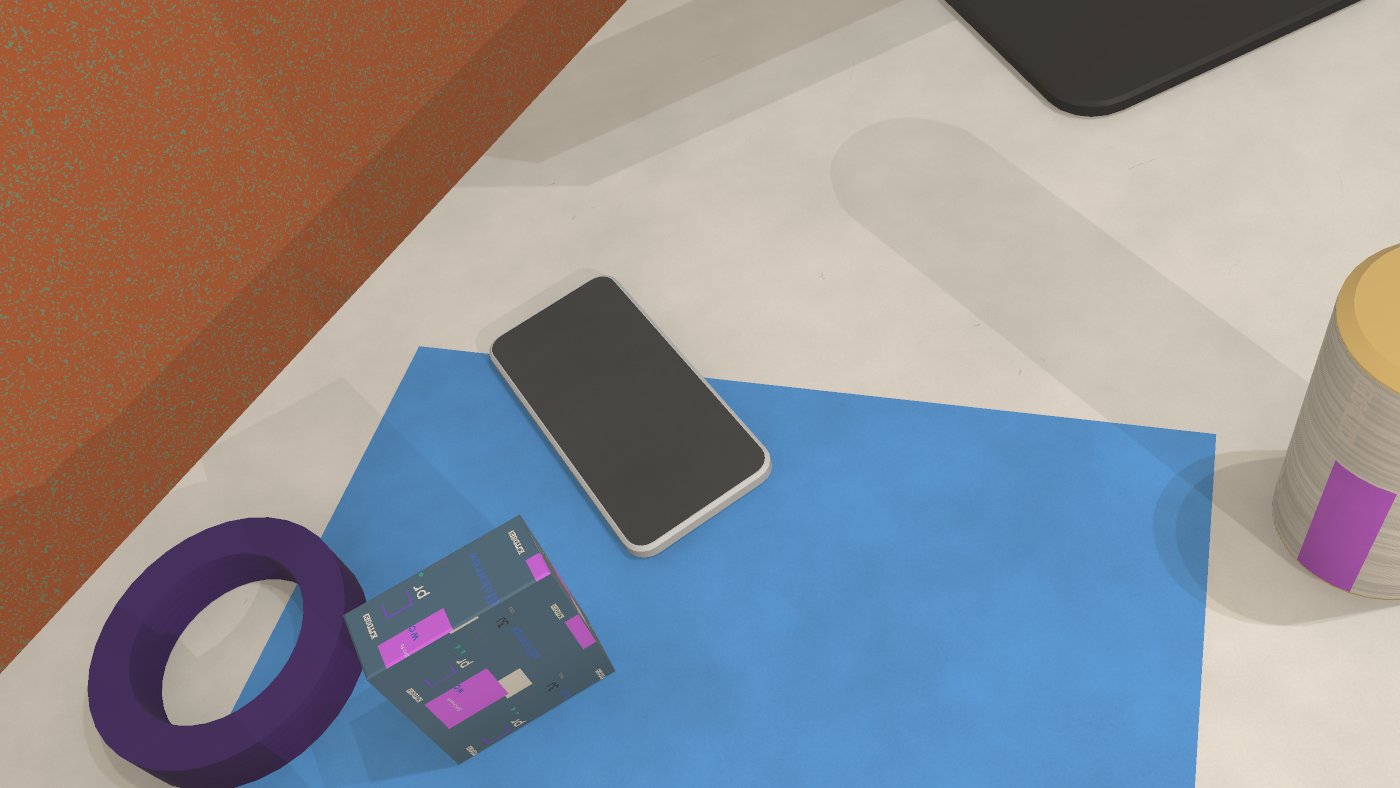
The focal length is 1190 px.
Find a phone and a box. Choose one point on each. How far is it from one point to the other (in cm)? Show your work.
Phone: pixel (629, 415), depth ≈ 52.8 cm
Box: pixel (478, 642), depth ≈ 40.7 cm
Difference across the image ≈ 8.8 cm
Depth difference = 52.8 - 40.7 = 12.1 cm
Total distance = sqrt(difference across the image^2 + depth difference^2) = sqrt(8.8^2 + 12.1^2) = 15.0 cm
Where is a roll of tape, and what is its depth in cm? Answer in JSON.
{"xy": [169, 612], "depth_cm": 51.1}
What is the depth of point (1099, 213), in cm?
55.1
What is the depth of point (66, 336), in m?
0.653
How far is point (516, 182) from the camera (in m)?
0.652
